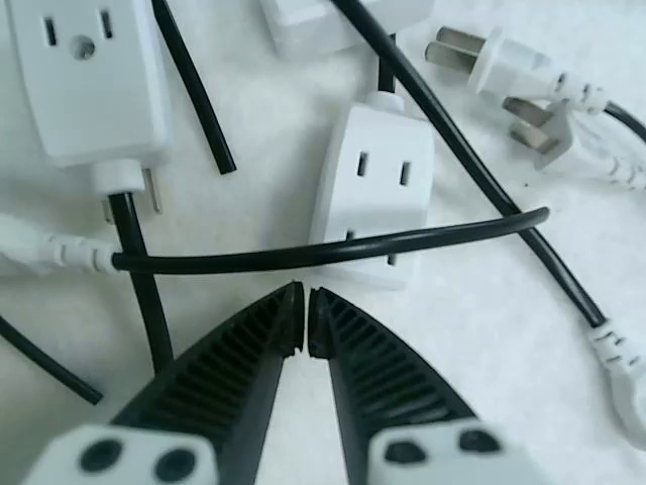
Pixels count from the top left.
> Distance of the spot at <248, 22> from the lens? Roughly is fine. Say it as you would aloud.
six inches
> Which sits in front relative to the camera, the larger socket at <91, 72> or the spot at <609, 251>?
the larger socket at <91, 72>
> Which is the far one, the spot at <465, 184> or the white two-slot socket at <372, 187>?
the spot at <465, 184>
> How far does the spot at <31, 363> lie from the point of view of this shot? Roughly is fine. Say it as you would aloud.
five inches
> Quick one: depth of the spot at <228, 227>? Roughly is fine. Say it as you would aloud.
five inches
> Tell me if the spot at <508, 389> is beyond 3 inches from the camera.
yes
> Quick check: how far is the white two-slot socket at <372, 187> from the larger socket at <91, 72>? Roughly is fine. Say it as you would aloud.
three inches
